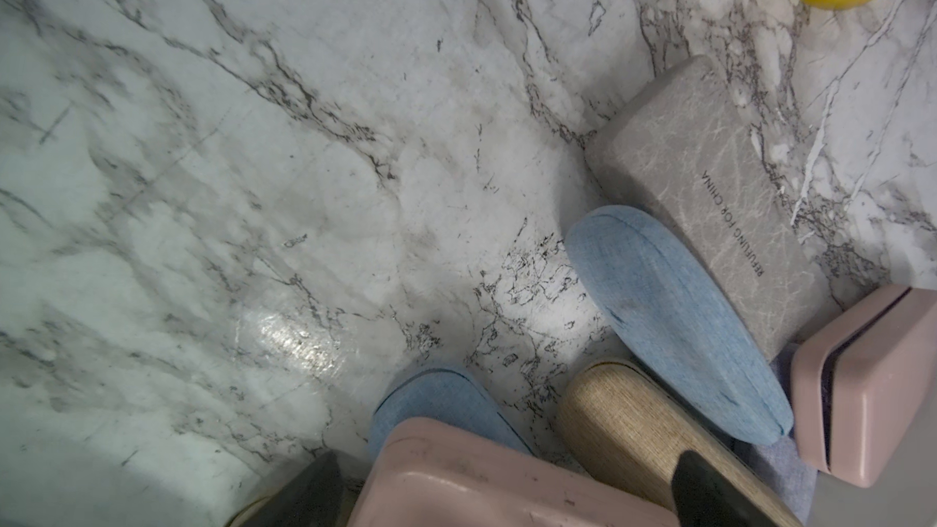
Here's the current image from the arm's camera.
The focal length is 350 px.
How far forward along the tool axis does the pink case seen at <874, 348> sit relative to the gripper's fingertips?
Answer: 84 mm
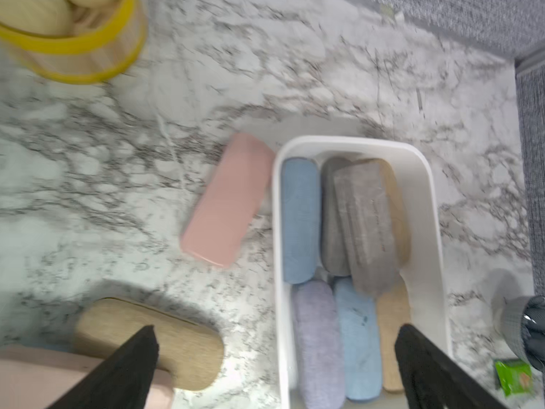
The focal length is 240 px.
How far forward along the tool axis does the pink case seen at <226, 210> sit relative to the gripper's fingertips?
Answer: 198 mm
